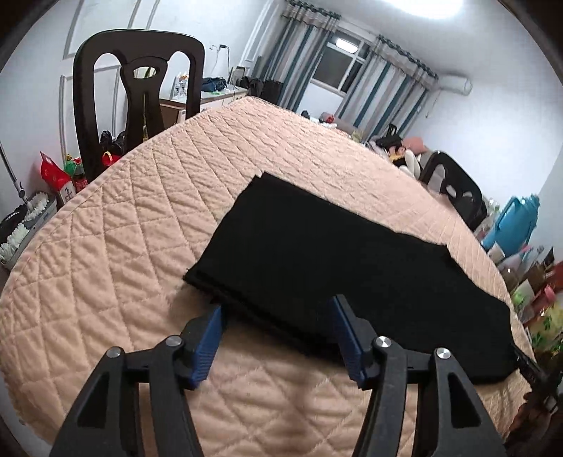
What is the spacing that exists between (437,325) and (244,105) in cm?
59.4

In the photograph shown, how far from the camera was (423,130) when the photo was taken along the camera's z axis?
310.7 centimetres

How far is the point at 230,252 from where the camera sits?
14.4 centimetres

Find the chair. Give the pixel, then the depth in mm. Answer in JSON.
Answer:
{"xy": [140, 105], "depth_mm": 367}

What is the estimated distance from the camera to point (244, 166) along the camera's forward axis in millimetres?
247

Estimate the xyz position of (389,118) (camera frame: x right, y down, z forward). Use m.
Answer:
(2.134, -2.210, 3.543)

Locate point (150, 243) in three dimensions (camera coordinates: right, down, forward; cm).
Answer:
(-8.8, 0.9, 12.7)

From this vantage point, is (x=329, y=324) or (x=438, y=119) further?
(x=438, y=119)

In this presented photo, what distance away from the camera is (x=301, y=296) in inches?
5.38

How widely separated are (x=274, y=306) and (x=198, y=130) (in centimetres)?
27.7

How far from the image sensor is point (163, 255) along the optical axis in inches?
4.97

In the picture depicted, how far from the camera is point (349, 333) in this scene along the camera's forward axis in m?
0.081

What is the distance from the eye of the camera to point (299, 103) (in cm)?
369.3

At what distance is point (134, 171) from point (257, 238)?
13.9cm

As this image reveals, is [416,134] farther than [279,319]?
Yes

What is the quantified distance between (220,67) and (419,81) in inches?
144.92

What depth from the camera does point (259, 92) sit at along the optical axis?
10.386ft
